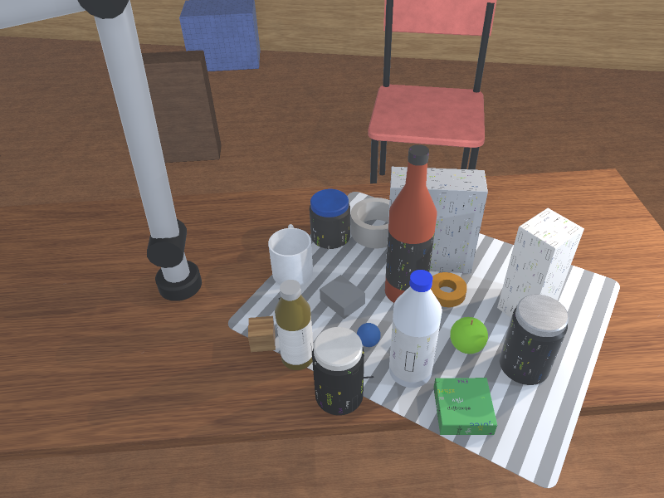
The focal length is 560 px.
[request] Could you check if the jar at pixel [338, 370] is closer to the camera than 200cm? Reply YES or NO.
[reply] YES
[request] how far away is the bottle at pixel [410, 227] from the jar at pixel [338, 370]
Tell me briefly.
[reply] Roughly 25.4cm.
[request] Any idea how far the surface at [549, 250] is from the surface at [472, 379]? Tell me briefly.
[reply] 22.6cm
